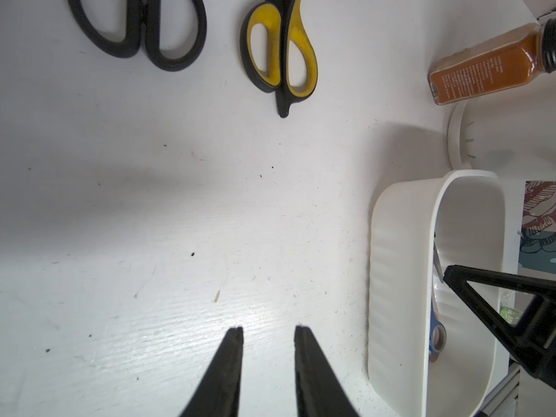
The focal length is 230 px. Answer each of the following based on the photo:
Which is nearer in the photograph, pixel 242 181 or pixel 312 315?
pixel 242 181

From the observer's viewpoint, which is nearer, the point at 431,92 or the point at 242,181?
the point at 242,181

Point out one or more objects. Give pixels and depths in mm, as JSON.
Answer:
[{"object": "table", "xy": [121, 234], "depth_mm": 133}]

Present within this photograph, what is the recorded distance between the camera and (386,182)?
262 millimetres

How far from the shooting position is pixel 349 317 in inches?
9.66

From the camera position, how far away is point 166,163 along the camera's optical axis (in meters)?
0.143

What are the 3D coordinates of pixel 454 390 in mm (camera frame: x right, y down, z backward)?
(200, 194, -277)

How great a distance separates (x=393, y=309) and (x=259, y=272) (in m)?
0.133

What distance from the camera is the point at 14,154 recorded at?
0.107 m

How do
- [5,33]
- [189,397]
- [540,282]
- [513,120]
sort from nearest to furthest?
1. [5,33]
2. [189,397]
3. [540,282]
4. [513,120]

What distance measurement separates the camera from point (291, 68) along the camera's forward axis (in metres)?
0.185

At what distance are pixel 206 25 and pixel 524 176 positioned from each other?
0.380 m

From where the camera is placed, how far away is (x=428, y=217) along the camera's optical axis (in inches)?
7.28

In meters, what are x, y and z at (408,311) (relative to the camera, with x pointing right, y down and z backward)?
(0.111, 0.082, -0.206)

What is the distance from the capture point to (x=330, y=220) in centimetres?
22.0

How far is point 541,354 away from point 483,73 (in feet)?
0.802

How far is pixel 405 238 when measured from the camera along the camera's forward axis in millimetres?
204

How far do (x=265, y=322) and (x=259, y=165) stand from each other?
118 mm
